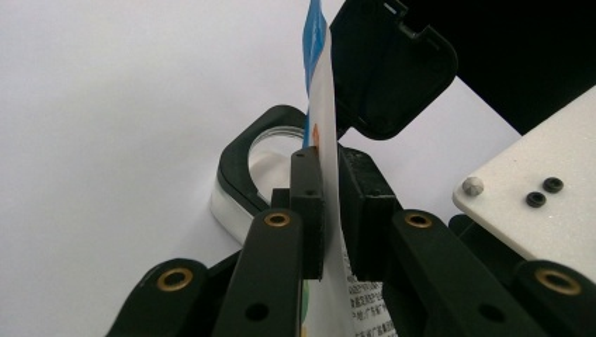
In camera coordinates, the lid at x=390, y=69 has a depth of 0.174 metres.
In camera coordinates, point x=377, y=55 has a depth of 0.174 metres.
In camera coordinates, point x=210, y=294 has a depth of 0.062 metres.
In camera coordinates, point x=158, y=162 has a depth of 0.242 metres.
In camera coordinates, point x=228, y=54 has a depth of 0.314 metres.
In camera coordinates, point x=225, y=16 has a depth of 0.336 metres.
